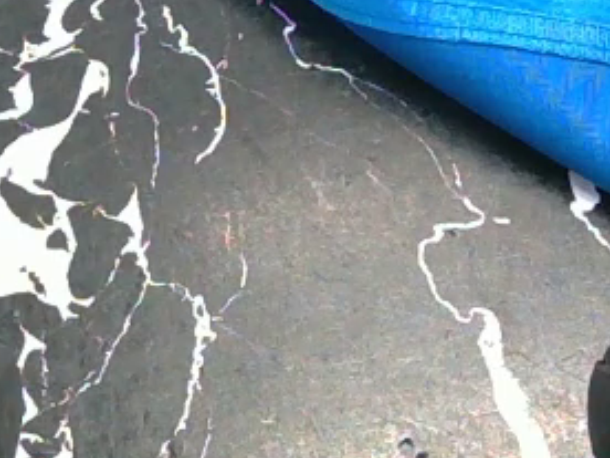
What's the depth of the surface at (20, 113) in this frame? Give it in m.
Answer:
0.205 metres.
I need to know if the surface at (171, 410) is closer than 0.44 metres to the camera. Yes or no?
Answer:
Yes.
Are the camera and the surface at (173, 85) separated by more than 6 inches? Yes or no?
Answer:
Yes.
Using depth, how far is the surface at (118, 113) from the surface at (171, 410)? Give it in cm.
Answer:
6.6 centimetres.
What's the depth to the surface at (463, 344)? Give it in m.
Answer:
0.193 metres.
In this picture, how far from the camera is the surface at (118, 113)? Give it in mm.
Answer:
207 millimetres.
